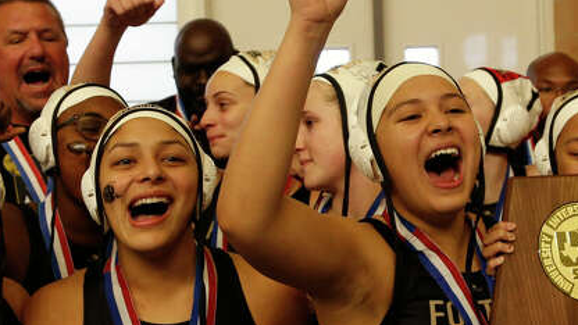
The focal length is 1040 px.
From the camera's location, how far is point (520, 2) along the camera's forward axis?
7.18 m

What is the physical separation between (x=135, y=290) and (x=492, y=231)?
2.82ft

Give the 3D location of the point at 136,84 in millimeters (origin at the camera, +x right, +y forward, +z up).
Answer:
(-1025, 7341, 532)

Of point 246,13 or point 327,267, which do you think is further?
point 246,13

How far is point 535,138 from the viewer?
3.92m

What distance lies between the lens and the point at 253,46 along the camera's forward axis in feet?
23.5

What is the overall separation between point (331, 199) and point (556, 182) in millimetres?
1223

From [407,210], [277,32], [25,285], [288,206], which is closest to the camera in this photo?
[288,206]

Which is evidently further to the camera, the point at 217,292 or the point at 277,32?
the point at 277,32

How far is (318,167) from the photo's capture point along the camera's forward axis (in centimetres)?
323

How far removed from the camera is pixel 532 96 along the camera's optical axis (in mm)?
3530

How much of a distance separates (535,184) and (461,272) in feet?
0.92

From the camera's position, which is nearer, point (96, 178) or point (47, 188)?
point (96, 178)

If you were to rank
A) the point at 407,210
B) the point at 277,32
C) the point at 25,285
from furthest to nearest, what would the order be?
the point at 277,32
the point at 25,285
the point at 407,210

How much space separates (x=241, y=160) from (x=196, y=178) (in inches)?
21.0

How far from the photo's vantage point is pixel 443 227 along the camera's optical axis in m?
2.46

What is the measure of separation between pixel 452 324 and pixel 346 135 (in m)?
0.87

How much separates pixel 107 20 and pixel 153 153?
1338mm

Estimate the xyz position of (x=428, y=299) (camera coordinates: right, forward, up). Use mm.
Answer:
(311, 2308, -306)

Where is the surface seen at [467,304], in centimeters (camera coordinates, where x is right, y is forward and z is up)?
(40, 231, -32)

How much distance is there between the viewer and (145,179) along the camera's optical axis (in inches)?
96.5

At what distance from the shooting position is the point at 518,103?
342 cm

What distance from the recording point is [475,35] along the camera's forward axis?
23.5 ft
